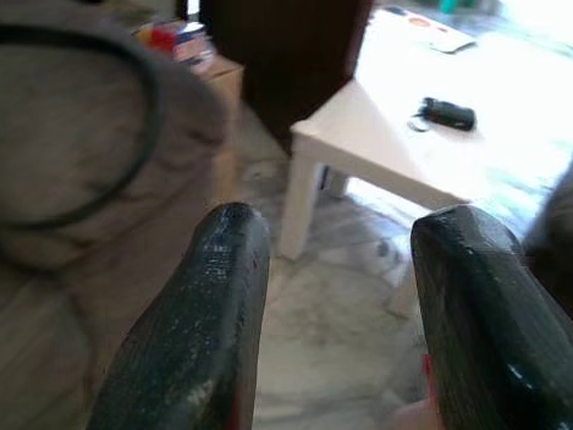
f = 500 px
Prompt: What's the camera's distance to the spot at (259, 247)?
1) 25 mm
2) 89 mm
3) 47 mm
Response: 2)

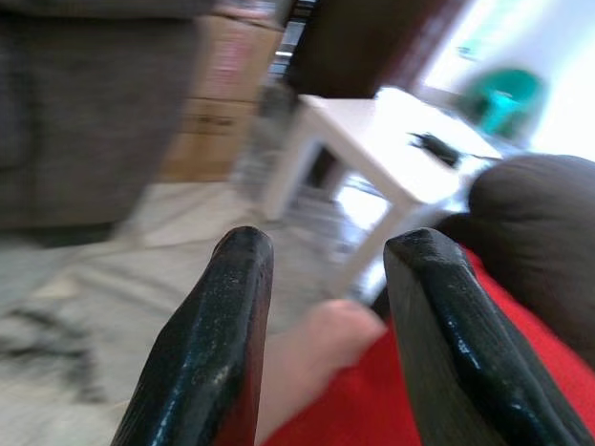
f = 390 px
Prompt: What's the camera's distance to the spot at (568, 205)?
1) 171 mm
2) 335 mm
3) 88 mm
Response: 2)

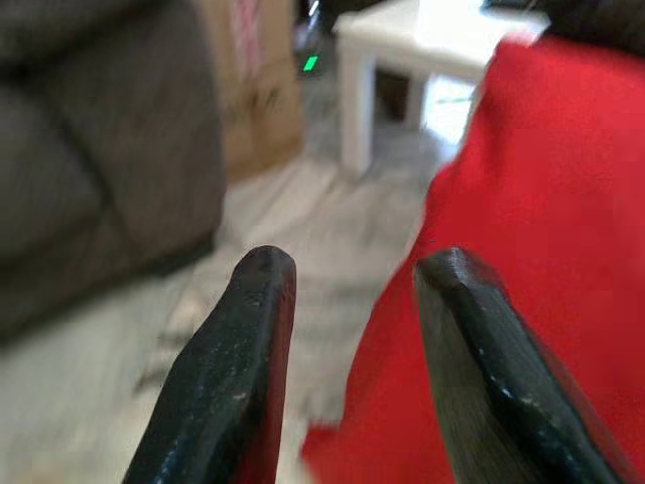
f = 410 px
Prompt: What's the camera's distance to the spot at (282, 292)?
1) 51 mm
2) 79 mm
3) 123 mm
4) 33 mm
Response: 2)

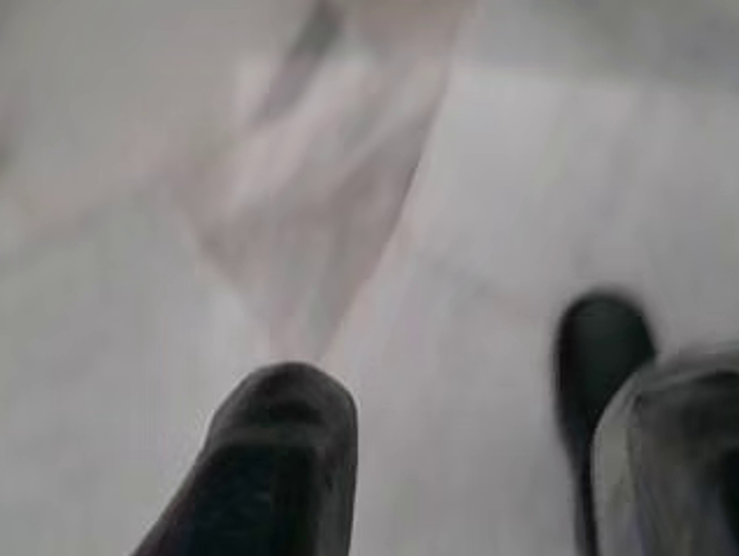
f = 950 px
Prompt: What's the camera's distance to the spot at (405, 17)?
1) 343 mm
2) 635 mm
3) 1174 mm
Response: 2)

